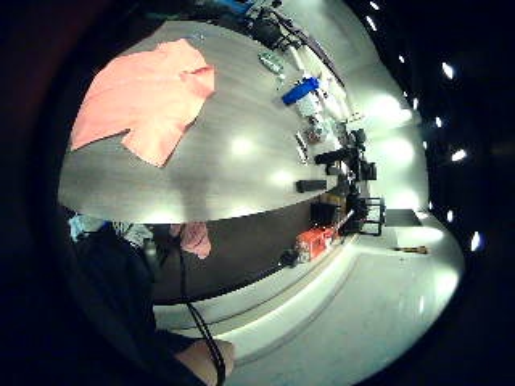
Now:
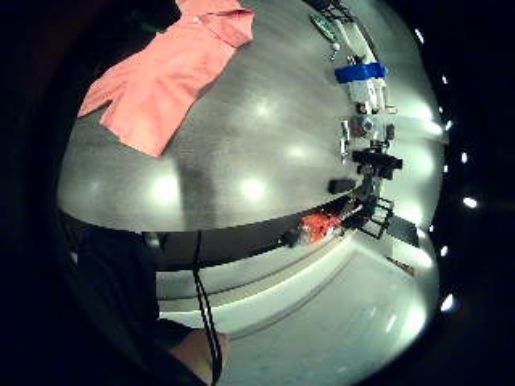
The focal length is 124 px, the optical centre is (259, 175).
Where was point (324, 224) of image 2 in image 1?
[320, 236]
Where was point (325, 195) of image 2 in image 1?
[297, 195]
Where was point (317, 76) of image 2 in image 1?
[268, 106]
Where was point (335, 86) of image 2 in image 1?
[284, 109]
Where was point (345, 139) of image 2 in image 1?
[301, 147]
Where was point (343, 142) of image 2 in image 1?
[301, 150]
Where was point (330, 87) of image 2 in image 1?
[280, 111]
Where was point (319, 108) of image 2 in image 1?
[271, 128]
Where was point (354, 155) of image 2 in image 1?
[316, 158]
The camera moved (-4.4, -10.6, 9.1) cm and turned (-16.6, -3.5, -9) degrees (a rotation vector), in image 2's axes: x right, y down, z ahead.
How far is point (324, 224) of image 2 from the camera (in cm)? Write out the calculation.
Same point in image 1: (320, 236)
Lens distortion: too large to triangulate
Depth ≈ 111.2 cm
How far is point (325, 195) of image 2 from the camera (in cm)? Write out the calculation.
Same point in image 1: (297, 195)
Lens distortion: too large to triangulate
Depth ≈ 37.9 cm
